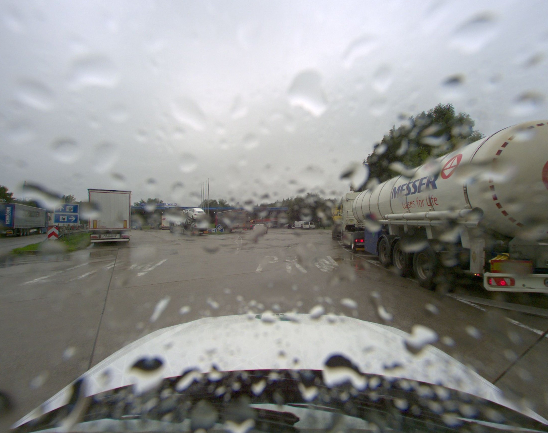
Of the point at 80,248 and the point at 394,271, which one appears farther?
the point at 80,248

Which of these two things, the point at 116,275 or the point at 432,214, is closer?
the point at 432,214

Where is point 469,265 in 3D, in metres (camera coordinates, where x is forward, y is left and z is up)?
(4.05, -3.22, -0.81)

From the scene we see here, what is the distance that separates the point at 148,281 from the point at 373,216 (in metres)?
8.72

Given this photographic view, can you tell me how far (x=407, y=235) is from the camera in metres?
7.51

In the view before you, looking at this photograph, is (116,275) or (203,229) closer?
(116,275)

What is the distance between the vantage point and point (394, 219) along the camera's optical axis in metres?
8.05

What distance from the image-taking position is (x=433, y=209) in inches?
226

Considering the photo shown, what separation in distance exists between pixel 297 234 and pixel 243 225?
1293 centimetres

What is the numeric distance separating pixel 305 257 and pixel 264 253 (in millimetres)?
2233

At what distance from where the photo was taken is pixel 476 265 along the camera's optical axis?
391 centimetres

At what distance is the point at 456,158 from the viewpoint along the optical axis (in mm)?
5061

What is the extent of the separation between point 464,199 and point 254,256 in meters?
8.12

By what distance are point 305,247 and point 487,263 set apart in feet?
38.1

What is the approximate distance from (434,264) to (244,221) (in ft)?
127

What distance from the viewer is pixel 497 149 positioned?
162 inches

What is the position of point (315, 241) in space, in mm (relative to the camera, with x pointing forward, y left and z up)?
(20680, -3525, -2075)

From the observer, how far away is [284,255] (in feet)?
36.8

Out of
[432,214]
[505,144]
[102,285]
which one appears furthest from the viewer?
[102,285]

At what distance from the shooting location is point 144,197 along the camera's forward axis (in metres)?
18.5

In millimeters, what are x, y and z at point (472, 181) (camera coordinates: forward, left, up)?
(4427, -3546, 623)

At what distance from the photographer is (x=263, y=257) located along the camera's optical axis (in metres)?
10.7

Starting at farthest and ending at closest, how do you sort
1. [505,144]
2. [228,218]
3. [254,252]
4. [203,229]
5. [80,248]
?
1. [228,218]
2. [203,229]
3. [80,248]
4. [254,252]
5. [505,144]
